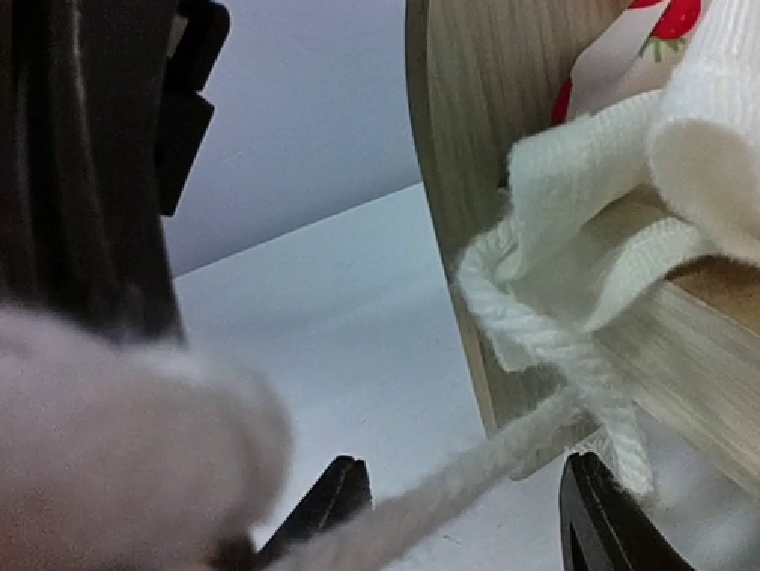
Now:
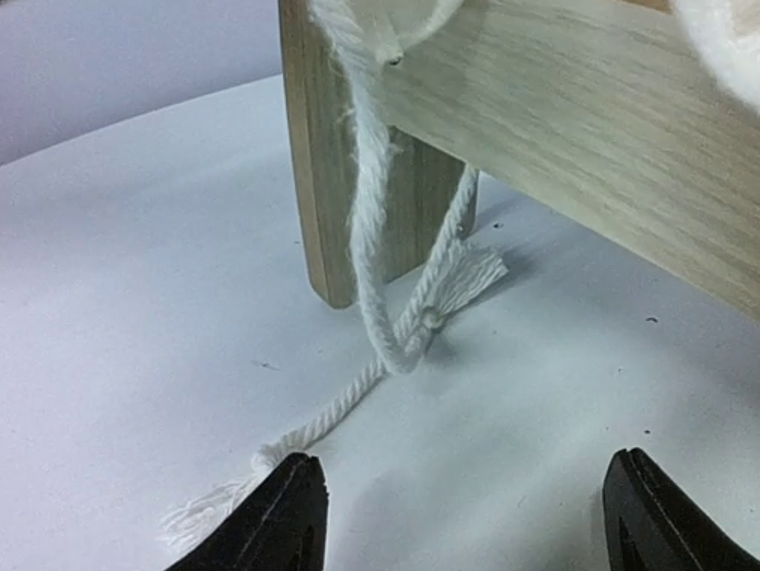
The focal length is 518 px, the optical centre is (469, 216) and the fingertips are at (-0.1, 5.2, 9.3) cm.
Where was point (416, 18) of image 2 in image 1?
[576, 317]
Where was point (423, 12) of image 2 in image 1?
[584, 310]
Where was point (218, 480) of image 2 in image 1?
out of view
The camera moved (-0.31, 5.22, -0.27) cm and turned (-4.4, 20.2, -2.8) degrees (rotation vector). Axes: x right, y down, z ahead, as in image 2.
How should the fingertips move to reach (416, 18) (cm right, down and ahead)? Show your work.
Match in image 1: (576, 317)
Lens distortion: small
With the camera's turn undone = (576, 317) rotated by (4.4, -20.2, 2.8) degrees = (387, 276)
Parallax in y = 276 - 18 = 258 px
Pixels from centre = 276 - 216 = 60 px
Depth = (focal length * move down - pixels from centre * move ahead) / parallax = (518 * 5.22 - 60 * (-0.27)) / 258 = (2703.96 - (-16.2)) / 258 = 2720.16 / 258 = 10.5 cm
Right of the camera ~ -1.1 cm
Down from the camera ~ -4.2 cm
Offset = (right, down, depth) - fingertips = (-1.1, -4.2, 10.5) - (-0.1, 5.2, 9.3) = (-1.0, -9.4, 1.2) cm
If I closed now, would that point be between the fingertips? no
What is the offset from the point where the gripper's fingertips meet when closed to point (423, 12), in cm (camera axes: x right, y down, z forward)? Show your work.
Match in image 1: (584, 310)
Lens distortion: small
With the camera's turn undone = (584, 310) rotated by (4.4, -20.2, 2.8) degrees = (395, 269)
Parallax in y = 269 - 12 = 257 px
Pixels from centre = 269 - 216 = 53 px
Depth = (focal length * move down - pixels from centre * move ahead) / parallax = (518 * 5.22 - 53 * (-0.27)) / 257 = (2703.96 - (-14.31)) / 257 = 2718.27 / 257 = 10.6 cm
Right of the camera ~ -1.0 cm
Down from the camera ~ -4.4 cm
Offset = (right, down, depth) - fingertips = (-1.0, -4.4, 10.6) - (-0.1, 5.2, 9.3) = (-0.9, -9.6, 1.3) cm
If I closed now, would that point be between the fingertips? no
